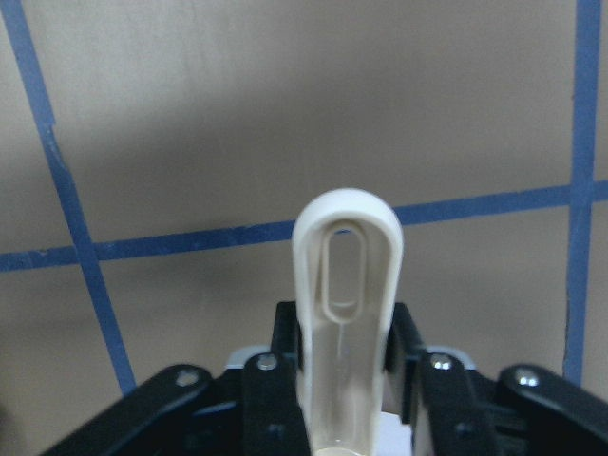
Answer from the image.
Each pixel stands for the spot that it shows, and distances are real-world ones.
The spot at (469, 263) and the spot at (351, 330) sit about 4 inches from each other.
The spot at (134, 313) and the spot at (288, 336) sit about 5 inches from each other.
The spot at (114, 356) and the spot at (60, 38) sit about 6 inches from each other.
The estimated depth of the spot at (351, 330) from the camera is 6 inches.
